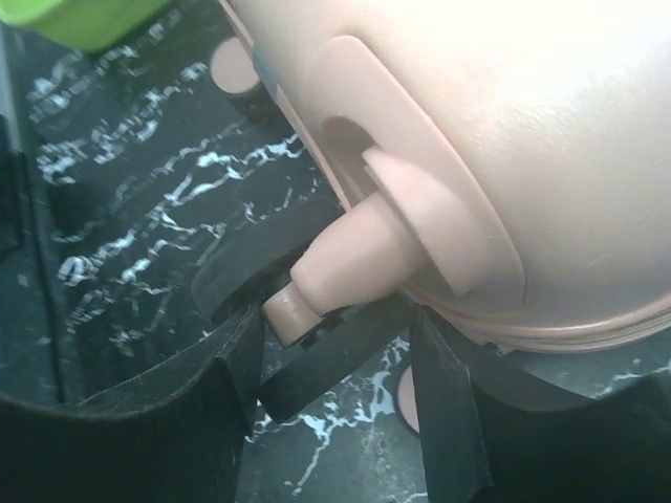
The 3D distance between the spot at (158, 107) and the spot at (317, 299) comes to 16 inches.
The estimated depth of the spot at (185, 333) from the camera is 15 inches.
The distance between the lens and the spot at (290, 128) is 15 inches.
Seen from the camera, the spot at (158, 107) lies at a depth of 18 inches.
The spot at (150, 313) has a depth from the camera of 15 inches.
